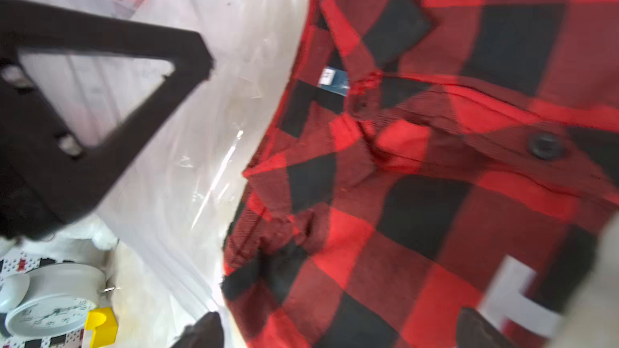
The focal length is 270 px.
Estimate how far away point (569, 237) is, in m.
0.12
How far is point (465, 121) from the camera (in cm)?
13.8
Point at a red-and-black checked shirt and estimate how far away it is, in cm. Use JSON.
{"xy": [482, 151], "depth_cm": 13.5}
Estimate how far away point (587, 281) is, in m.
0.12
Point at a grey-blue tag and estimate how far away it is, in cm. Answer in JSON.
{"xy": [335, 81], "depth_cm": 19.6}
